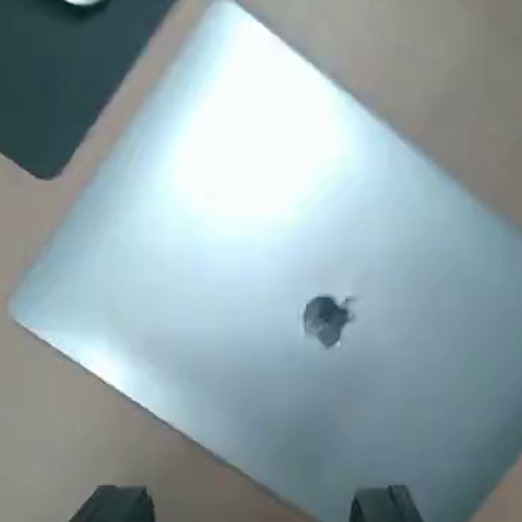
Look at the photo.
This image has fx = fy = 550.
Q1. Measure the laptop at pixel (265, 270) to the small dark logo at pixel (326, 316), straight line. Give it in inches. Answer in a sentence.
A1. A straight line from the laptop at pixel (265, 270) to the small dark logo at pixel (326, 316) would be 1.8 inches long.

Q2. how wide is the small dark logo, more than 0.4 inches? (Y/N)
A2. Y.

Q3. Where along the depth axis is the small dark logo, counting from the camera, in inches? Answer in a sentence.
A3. The camera sees the small dark logo at a depth of 12.8 inches.

